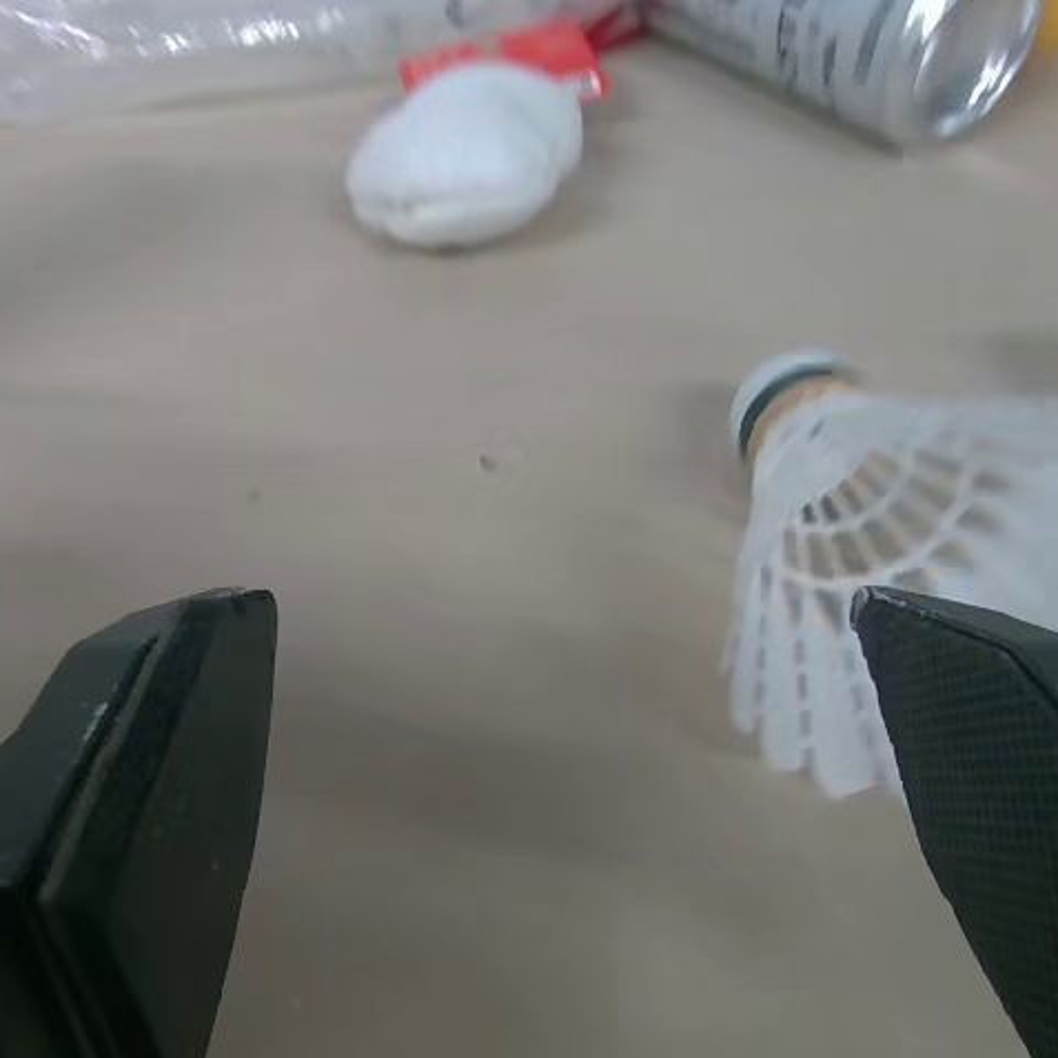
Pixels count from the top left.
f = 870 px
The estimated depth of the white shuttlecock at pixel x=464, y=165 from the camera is 242 mm.
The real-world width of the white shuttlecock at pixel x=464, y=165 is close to 50 mm.
